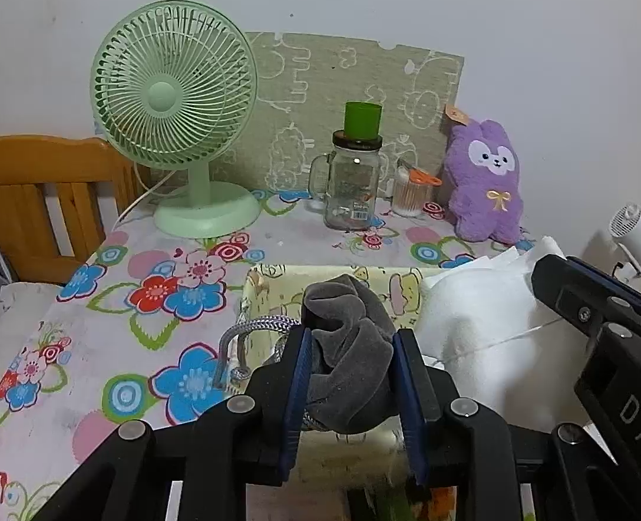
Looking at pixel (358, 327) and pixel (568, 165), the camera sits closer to pixel (358, 327).
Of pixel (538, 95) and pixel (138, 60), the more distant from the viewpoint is pixel (538, 95).
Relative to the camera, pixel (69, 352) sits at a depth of 29.9 cm.
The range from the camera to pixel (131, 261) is 43.7 cm.
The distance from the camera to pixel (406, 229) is 55.8 cm.
